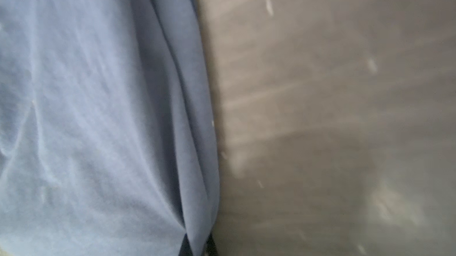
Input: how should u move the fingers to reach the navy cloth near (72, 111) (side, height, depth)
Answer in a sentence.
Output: My fingers reach the navy cloth once I move 54 mm left, 57 mm up and 16 mm forward.
